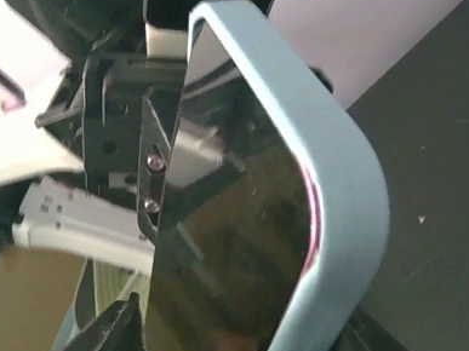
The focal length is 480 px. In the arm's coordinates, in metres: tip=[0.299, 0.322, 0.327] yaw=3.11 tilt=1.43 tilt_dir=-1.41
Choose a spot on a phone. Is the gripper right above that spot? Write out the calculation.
Phone: at (269, 243)
Where the gripper would land: (231, 322)
Gap right in the image ~ 0.025 m
Gap up in the image ~ -0.001 m
Image right, in the arm's axes = (cos(yaw), sin(yaw)) = (cos(3.11), sin(3.11)) = (-1.000, 0.032)
Image up, in the arm's axes = (-sin(yaw), cos(yaw)) = (-0.032, -1.000)
Move = gap right * image right + gap up * image up = 0.025 * (-1.000, 0.032) + (-0.001) * (-0.032, -1.000) = (-0.025, 0.002) m
Goal = tip + move = (0.299, 0.322) + (-0.025, 0.002) = (0.274, 0.324) m
Length of the move = sqrt((-0.025)**2 + 0.002**2) = 0.025 m
Lined up (within 0.02 m)? 0.025 >= 0.02, so no
